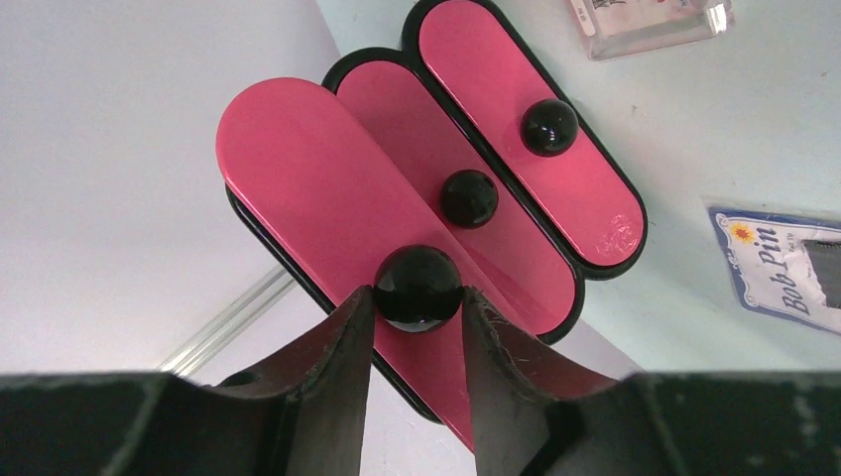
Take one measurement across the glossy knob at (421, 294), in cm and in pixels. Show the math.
Real size ≈ 2.8 cm
Endpoints: (395, 252), (439, 324)
Size in the image = sqrt((439 - 395)^2 + (324 - 252)^2) = 84 px
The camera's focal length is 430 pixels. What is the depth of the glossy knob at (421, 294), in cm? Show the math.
Depth = focal length * real size / size in the image = 430 * 2.8 / 84 = 14.3 cm
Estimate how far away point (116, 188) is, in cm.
43.8
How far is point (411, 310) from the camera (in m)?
0.141
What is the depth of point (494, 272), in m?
0.237
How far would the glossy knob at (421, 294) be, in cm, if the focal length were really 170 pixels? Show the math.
Depth = focal length * real size / size in the image = 170 * 2.8 / 84 = 5.7 cm
